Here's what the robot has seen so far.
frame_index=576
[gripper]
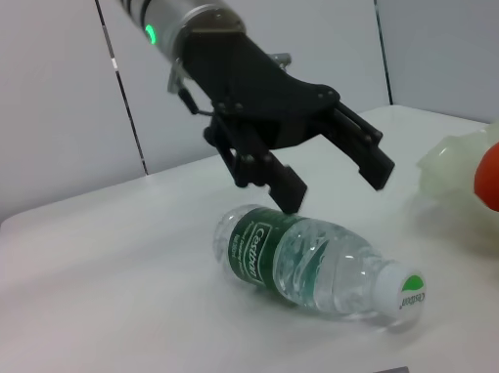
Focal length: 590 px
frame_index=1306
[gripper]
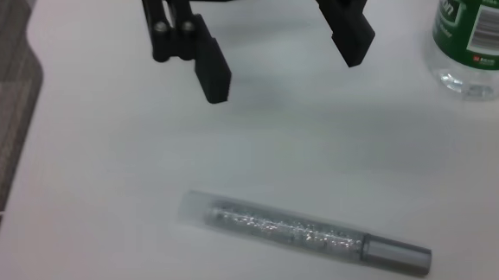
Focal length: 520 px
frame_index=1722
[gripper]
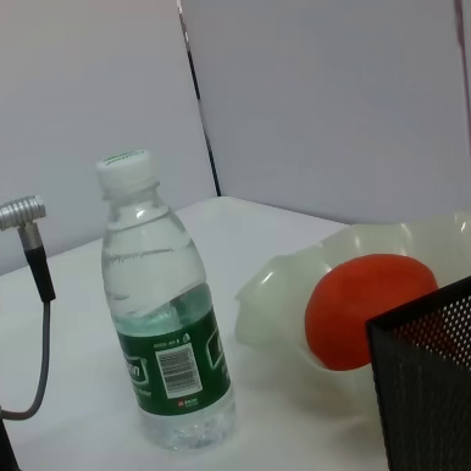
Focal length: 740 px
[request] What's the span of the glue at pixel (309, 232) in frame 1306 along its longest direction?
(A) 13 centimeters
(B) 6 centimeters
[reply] (A)
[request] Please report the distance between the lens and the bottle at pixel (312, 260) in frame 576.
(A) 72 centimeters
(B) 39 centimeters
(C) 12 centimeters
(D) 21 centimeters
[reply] (B)
